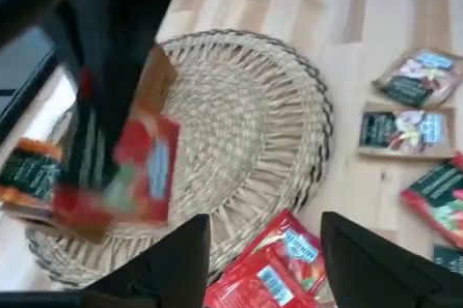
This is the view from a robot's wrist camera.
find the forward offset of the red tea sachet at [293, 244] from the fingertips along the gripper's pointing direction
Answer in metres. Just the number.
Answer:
0.136
